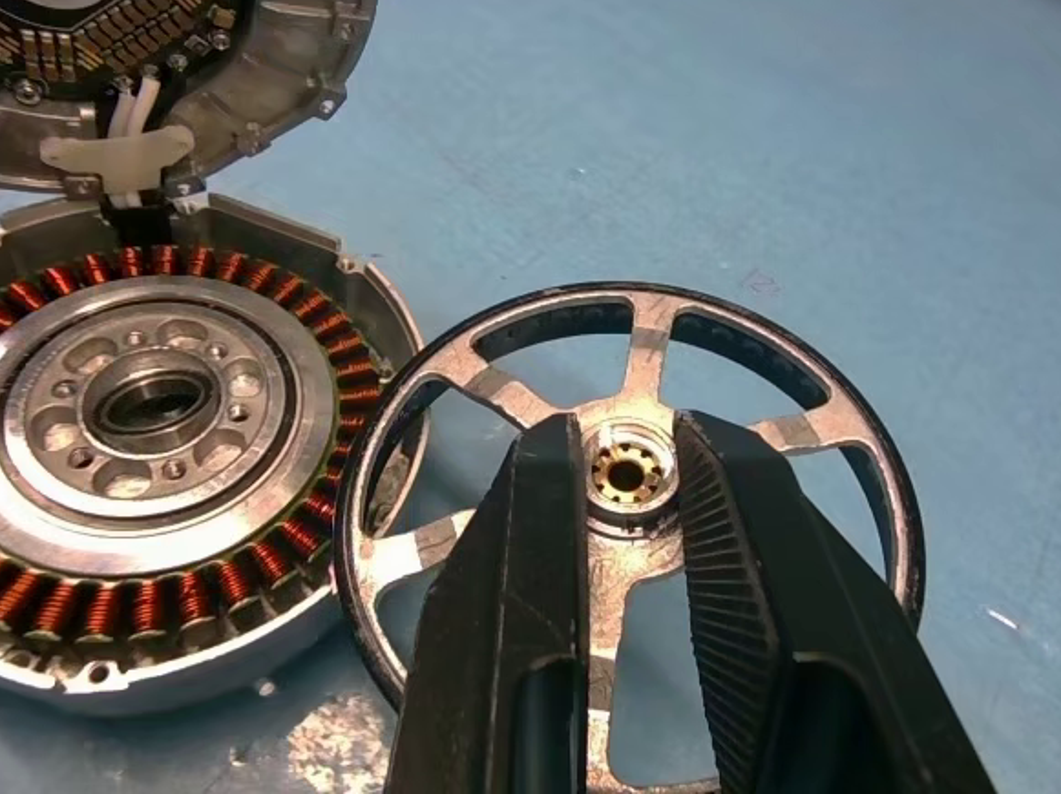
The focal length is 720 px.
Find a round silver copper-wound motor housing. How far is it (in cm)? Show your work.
Pixel: (172, 397)
Endpoints: (193, 201), (193, 699)
Apparent size = 699 - 201 = 498 px
True size ≈ 10.1 cm
Distance = focal length × true size / apparent size = 720 × 10.1 / 498 = 14.6 cm
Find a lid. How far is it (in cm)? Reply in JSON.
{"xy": [245, 13], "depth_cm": 13.0}
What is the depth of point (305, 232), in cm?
17.1
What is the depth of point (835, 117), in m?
0.33
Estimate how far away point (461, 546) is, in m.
0.07
